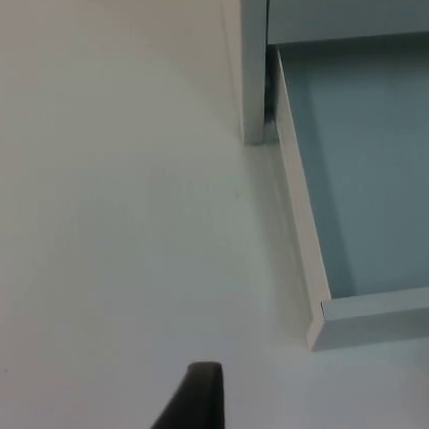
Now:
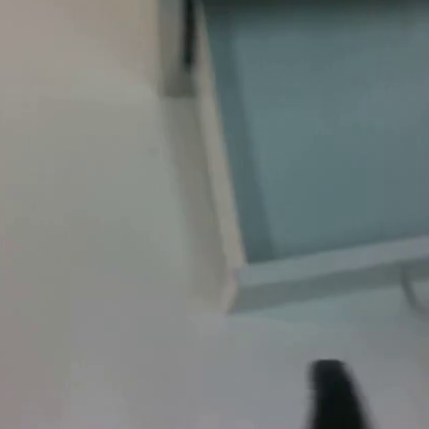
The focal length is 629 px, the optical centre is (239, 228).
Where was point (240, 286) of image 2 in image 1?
[325, 321]
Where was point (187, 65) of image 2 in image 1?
[268, 115]
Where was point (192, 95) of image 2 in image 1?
[273, 143]
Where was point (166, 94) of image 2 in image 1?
[248, 142]
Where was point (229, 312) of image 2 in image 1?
[313, 350]
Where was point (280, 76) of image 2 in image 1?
[356, 126]
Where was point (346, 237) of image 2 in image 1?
[425, 279]
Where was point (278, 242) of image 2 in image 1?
[357, 283]
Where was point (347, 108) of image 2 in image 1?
[423, 155]
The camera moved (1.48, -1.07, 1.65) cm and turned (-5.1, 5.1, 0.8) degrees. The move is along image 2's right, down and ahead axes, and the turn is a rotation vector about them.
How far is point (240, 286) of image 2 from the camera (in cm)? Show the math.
Match in image 1: (325, 321)
Lens distortion: small
Without the rotation = (325, 321) rotated by (5.1, -5.1, -0.8) degrees = (269, 263)
Parallax in x = 269 - 240 = 29 px
Pixels from centre = 269 - 239 = 30 px
Depth = (focal length × move right - pixels from centre × move ahead) / parallax = (629 × 1.48 - 30 × 1.65) / 29 = (930.92 - 49.5) / 29 = 881.42 / 29 = 30.4 cm
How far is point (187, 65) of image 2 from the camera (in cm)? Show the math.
Match in image 1: (268, 115)
Lens distortion: small
Without the rotation = (268, 115) rotated by (5.1, -5.1, -0.8) degrees = (210, 56)
Parallax in x = 210 - 187 = 23 px
Pixels from centre = 210 - 239 = -29 px
Depth = (focal length × move right - pixels from centre × move ahead) / parallax = (629 × 1.48 - (-29) × 1.65) / 23 = (930.92 - (-47.85)) / 23 = 978.77 / 23 = 42.6 cm
